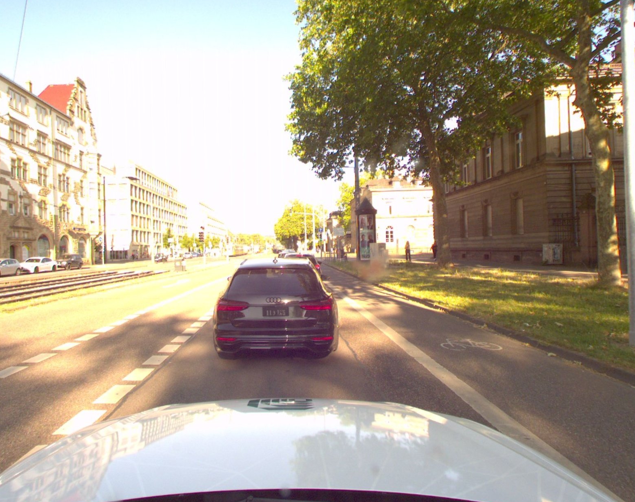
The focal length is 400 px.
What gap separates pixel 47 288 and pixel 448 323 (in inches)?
720

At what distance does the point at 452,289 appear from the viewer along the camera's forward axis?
12933mm

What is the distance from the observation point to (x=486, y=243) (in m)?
28.6

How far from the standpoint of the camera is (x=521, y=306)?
30.1ft

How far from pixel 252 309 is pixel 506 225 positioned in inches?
963

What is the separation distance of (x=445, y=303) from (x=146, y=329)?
23.9ft

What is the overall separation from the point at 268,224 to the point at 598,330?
58.2m

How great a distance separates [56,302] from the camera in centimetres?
1122

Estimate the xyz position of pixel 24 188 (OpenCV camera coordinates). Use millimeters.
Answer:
(-30073, -6273, 37351)

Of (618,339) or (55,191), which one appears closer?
(618,339)

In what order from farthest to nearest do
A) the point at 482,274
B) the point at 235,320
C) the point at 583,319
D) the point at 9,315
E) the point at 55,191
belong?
the point at 55,191 → the point at 482,274 → the point at 9,315 → the point at 583,319 → the point at 235,320

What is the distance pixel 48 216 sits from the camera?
41.3 metres

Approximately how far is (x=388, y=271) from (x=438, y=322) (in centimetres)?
1411

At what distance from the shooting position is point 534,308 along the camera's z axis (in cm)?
876

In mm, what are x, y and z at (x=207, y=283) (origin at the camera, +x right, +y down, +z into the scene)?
(-5386, 1523, 18549)

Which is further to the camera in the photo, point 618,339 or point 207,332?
point 207,332

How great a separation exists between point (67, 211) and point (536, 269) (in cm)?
4882

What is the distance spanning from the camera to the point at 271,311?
206 inches

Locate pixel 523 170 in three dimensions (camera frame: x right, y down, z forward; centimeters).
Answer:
(1149, -450, 2397)

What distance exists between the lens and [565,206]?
868 inches

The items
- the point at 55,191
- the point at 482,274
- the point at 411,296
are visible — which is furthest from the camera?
the point at 55,191

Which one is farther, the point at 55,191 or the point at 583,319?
the point at 55,191

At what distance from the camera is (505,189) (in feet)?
85.2
